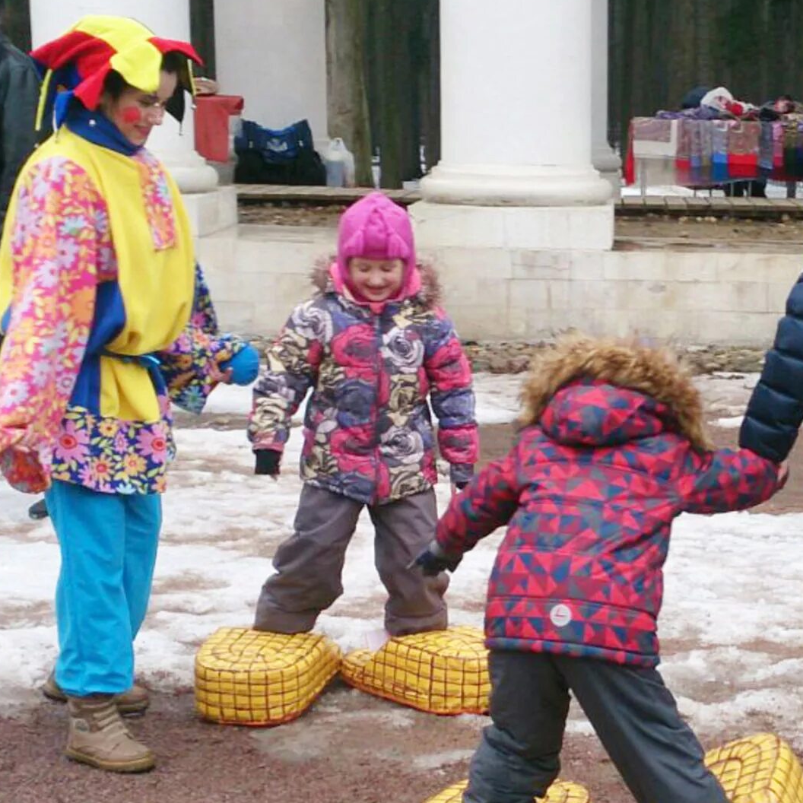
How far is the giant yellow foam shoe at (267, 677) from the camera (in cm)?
511.3
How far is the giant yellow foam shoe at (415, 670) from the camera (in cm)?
521.9
